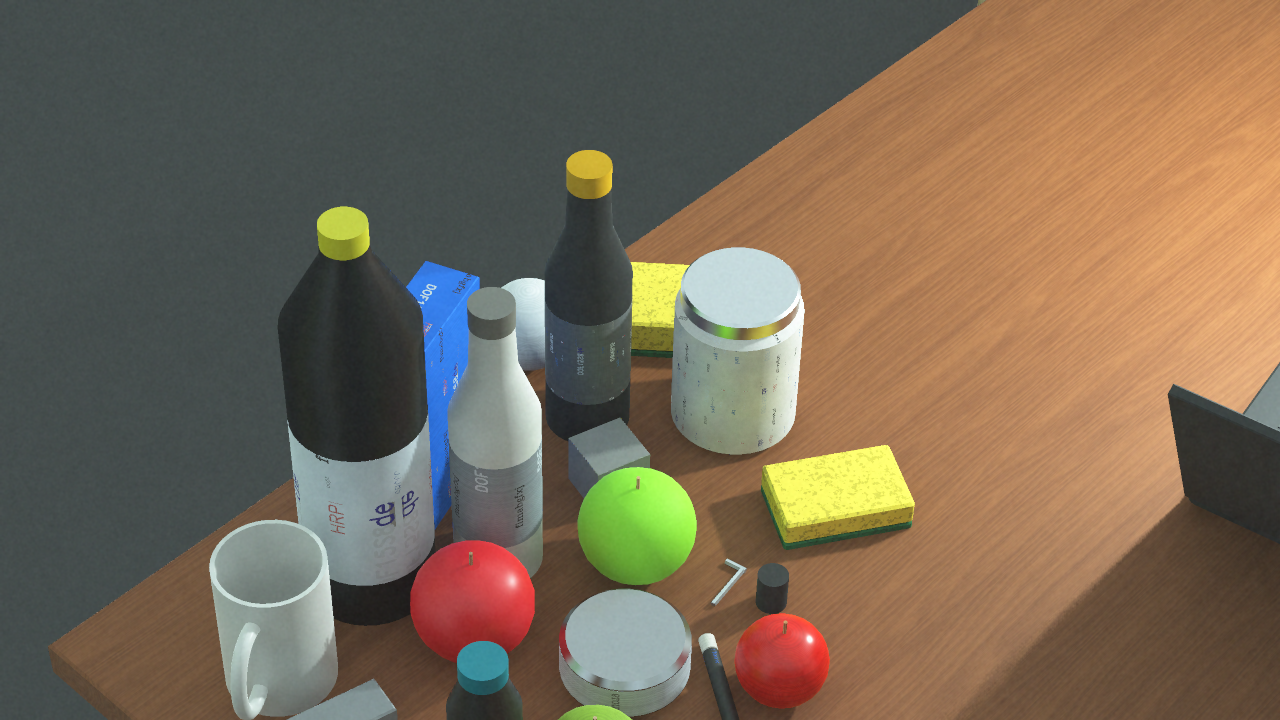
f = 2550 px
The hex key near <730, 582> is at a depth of 1.71 metres.
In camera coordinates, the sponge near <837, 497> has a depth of 1.74 metres.
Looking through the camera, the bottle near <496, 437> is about 1.61 metres away.
